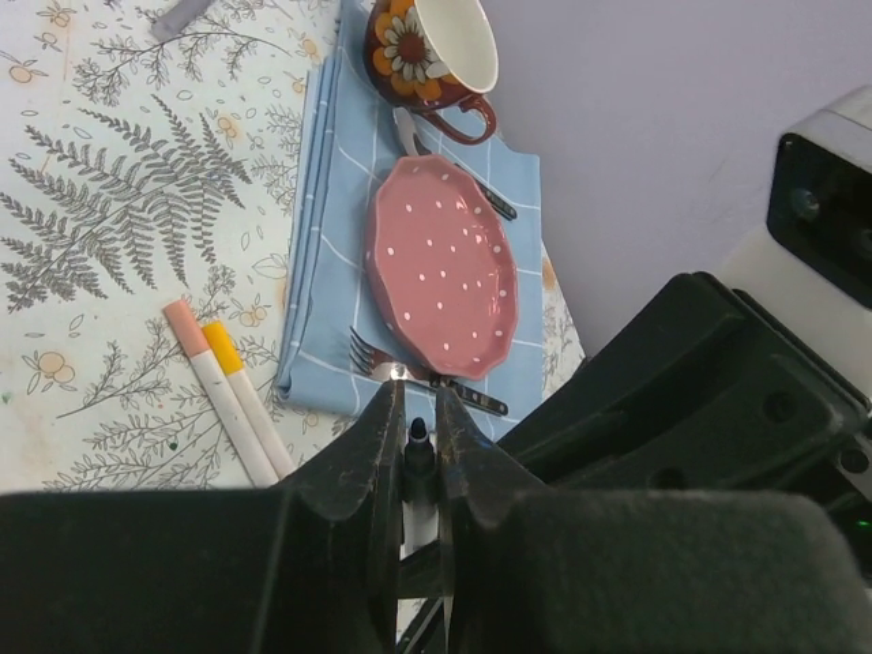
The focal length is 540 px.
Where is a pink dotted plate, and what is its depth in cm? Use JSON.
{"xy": [443, 266], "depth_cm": 46.6}
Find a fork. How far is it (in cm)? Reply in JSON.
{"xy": [365, 357], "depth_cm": 38.5}
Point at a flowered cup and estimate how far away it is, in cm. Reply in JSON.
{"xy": [424, 47], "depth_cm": 38.6}
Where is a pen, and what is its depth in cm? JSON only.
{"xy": [418, 451], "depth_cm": 12.6}
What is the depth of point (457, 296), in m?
0.473
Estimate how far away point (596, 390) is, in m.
0.158
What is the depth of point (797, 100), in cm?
50.8
